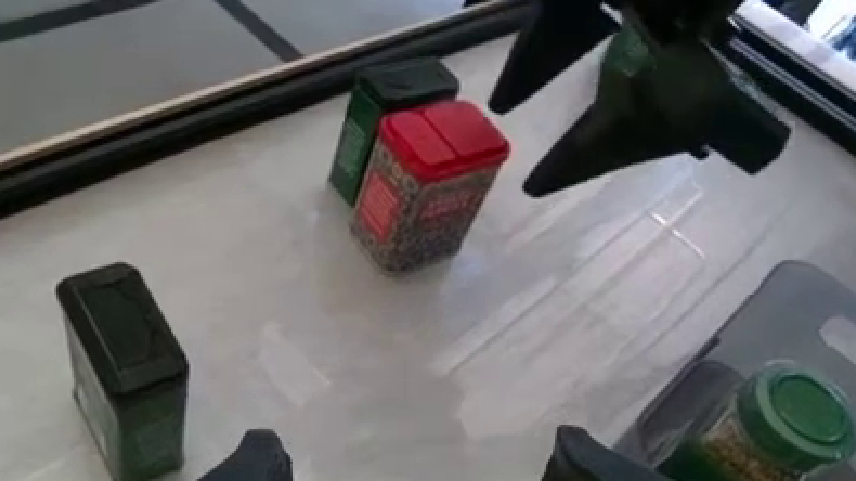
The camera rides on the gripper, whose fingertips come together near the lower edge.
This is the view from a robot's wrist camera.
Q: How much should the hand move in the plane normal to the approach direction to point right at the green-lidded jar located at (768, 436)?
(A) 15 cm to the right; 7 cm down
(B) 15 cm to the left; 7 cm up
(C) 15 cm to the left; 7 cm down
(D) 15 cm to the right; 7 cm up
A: A
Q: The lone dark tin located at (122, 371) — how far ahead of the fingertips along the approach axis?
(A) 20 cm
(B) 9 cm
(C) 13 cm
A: C
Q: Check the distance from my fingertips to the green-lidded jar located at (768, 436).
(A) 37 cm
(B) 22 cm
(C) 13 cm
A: B
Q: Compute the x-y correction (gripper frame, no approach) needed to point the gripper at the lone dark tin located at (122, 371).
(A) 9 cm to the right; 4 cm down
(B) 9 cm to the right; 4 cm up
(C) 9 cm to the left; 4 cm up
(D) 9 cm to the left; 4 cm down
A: D
